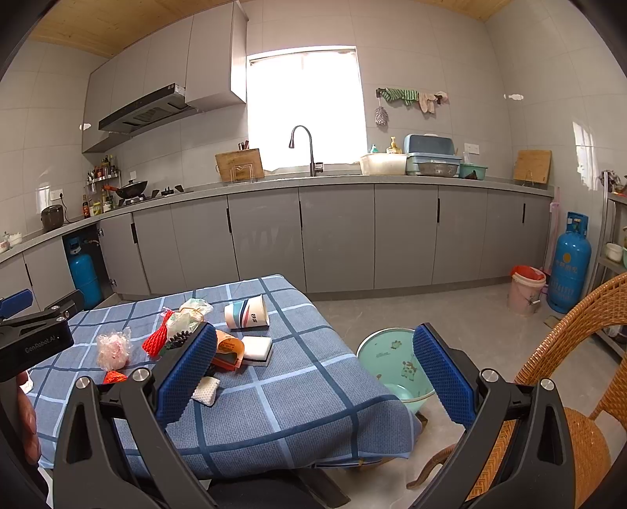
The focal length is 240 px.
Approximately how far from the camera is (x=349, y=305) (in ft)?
4.879

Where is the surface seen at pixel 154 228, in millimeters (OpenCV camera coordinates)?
(-1110, -204, 1409)

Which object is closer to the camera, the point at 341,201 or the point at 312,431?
the point at 312,431

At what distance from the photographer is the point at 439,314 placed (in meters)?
1.282

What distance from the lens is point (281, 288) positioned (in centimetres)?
66.9

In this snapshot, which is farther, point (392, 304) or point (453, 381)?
point (392, 304)

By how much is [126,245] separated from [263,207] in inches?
45.90

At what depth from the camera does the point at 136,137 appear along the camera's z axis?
1698mm

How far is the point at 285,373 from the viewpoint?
0.362 m

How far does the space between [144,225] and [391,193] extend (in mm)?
1662

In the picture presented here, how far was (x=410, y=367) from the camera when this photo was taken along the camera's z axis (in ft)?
1.964

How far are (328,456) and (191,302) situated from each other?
1.196 ft

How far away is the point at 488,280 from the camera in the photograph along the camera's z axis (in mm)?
1467

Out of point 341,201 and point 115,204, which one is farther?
point 115,204

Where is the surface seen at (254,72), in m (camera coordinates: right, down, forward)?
(-0.506, -1.573, 1.564)

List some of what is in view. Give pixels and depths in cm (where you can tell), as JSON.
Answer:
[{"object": "green bin", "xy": [388, 360], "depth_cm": 61.4}, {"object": "pink bucket", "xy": [527, 290]}, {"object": "wicker chair", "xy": [586, 444]}, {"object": "blue gas cylinder", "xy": [568, 266]}]

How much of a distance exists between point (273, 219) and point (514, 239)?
1.733 m

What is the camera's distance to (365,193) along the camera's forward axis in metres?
1.309
